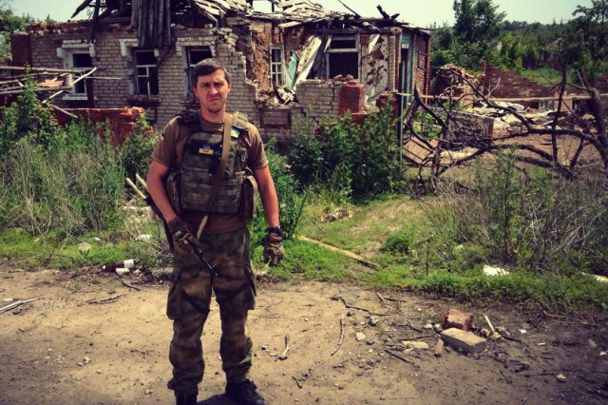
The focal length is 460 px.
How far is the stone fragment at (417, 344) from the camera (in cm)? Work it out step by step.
Edge pixels: (402, 344), (428, 344)
True span ≈ 18.9 cm
Apparent span = 428 - 402 = 26 px
Distance = focal length * true span / apparent span = 460 * 18.9 / 26 = 334.4 cm
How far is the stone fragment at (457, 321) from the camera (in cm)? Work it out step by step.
Edge pixels: (444, 317), (473, 321)
True span ≈ 21.5 cm
Apparent span = sqrt((473 - 444)^2 + (321 - 317)^2) = 29 px
Distance = focal length * true span / apparent span = 460 * 21.5 / 29 = 341.0 cm
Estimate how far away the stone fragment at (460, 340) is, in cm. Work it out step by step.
Edge pixels: (441, 331), (485, 349)
True span ≈ 33.5 cm
Apparent span = sqrt((485 - 441)^2 + (349 - 331)^2) = 48 px
Distance = focal length * true span / apparent span = 460 * 33.5 / 48 = 321.0 cm
